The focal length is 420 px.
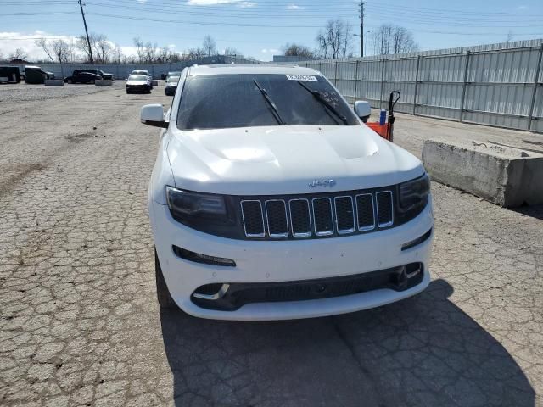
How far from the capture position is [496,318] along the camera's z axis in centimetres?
313

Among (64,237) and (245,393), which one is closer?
(245,393)

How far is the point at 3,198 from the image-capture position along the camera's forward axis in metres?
5.96

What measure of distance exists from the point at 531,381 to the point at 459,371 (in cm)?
40

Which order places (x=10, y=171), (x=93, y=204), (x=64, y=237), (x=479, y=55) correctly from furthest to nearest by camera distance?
(x=479, y=55), (x=10, y=171), (x=93, y=204), (x=64, y=237)

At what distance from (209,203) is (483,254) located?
3110 mm

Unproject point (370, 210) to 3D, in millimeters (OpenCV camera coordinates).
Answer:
(604, 44, 2576)

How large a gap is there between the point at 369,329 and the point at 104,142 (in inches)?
391

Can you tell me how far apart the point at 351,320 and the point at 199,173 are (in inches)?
61.0

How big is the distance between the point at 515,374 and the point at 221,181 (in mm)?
2121

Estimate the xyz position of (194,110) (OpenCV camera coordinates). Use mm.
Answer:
(-686, -831, 3771)

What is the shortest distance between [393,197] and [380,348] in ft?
3.30

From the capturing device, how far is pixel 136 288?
3527 mm

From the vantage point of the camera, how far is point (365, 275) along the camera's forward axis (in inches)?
101

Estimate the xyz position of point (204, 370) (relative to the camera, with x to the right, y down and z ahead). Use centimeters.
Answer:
(-41, 102, 258)

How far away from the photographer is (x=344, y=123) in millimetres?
3848

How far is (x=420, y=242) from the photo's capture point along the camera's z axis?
277 centimetres

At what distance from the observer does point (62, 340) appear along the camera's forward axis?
9.32 ft

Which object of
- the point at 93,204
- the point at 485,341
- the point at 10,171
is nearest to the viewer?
the point at 485,341

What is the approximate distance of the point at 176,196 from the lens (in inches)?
99.3

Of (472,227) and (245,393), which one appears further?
(472,227)

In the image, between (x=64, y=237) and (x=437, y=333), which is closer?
(x=437, y=333)

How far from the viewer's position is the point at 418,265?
285 centimetres
